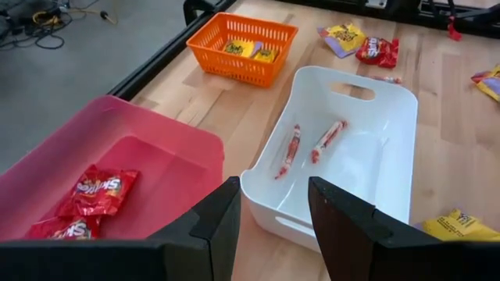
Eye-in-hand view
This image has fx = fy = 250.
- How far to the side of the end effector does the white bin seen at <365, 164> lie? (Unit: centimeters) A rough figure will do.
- Roughly 13 cm right.
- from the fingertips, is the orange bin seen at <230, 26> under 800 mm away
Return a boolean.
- True
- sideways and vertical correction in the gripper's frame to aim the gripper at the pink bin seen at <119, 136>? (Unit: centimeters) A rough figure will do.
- To line the gripper up with the pink bin seen at <119, 136> in its own frame, it should move 20 cm left and 6 cm down.
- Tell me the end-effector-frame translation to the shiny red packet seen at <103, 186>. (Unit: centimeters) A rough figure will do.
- The fingertips will meet the shiny red packet seen at <103, 186> after a gripper-frame move of 18 cm left, 9 cm down and 16 cm forward.
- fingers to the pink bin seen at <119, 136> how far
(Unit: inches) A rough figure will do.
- Approximately 12 in.
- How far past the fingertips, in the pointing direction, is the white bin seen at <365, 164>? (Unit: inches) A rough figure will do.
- Still 8 in.
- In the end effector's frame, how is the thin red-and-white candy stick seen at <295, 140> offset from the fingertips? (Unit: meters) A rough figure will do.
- Go 0.05 m right, 0.05 m down and 0.21 m forward.
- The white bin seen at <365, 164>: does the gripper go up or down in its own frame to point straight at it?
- To aim directly at the white bin seen at <365, 164>, the end effector must shift, in its own frame, down.
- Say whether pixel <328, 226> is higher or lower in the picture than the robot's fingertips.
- Pixel <328, 226> is lower in the picture.
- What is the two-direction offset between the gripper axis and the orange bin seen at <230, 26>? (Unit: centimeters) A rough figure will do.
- In the gripper's frame, pointing the fingers straight at the orange bin seen at <230, 26> calls for a shift of 5 cm left and 10 cm up.
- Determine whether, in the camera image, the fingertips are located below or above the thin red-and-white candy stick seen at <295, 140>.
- In the camera image, the fingertips are below the thin red-and-white candy stick seen at <295, 140>.
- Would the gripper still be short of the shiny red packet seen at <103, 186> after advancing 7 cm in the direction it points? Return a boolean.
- True
